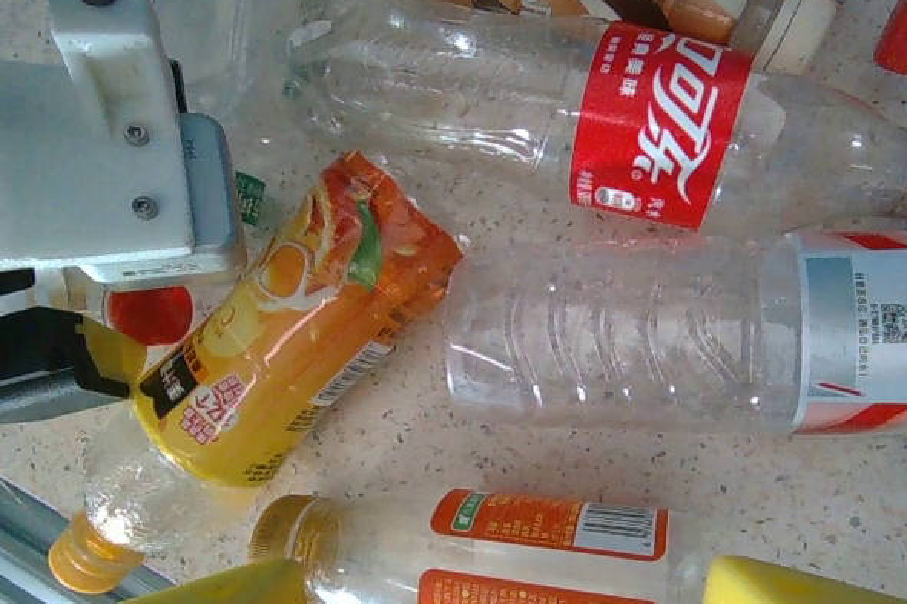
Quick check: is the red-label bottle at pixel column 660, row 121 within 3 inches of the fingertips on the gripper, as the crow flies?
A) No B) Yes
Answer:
A)
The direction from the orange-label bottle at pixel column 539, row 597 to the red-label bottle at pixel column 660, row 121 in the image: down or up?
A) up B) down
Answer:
A)
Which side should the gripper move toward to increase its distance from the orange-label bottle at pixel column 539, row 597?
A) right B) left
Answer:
B)
